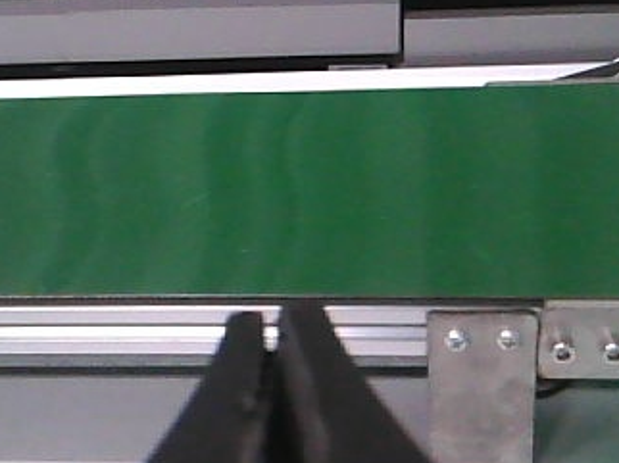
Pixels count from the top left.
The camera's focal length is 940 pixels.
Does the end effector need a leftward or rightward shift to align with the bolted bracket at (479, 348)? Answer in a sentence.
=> To line up with the bolted bracket at (479, 348), the gripper must shift right.
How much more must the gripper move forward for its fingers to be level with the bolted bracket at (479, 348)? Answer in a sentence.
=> The bolted bracket at (479, 348) lies ahead of the gripper tips, along the gripper axis, by 15.5 centimeters.
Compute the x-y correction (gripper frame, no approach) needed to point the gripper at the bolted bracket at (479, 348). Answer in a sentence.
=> The in-plane displacement from the gripper axis to the bolted bracket at (479, 348) amounts to 6.2 centimeters to the right and 10.0 centimeters down.
